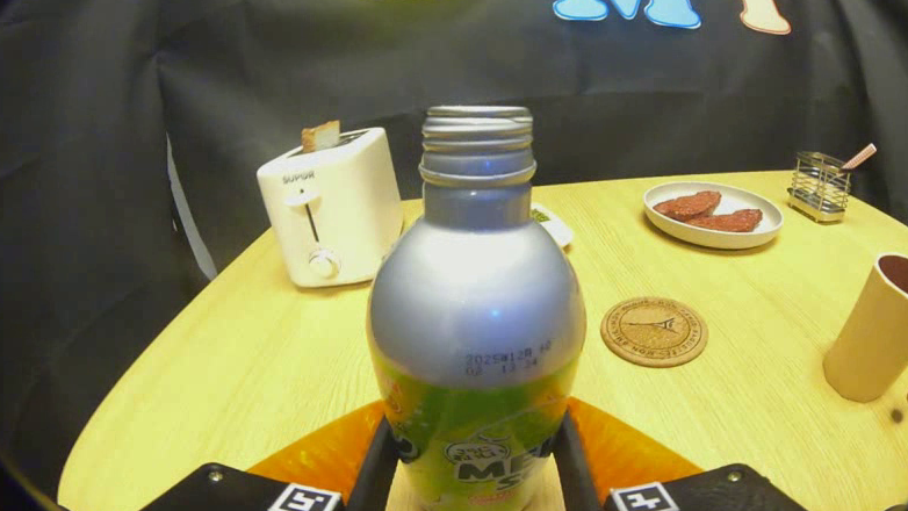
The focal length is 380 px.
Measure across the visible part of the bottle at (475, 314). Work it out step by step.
Real size ≈ 5.5 cm
Edge pixels: (370, 337), (580, 292)
Apparent size = √((580 − 370)² + (337 − 292)²) = 215 px
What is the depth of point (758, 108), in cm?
64.5
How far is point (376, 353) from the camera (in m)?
0.096
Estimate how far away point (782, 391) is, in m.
0.197
